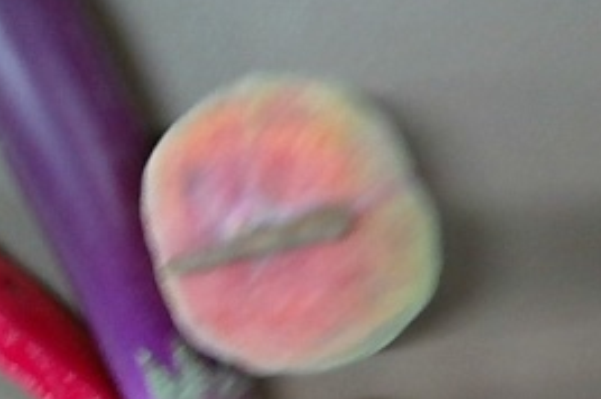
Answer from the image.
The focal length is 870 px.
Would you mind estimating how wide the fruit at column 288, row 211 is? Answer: 0.070m
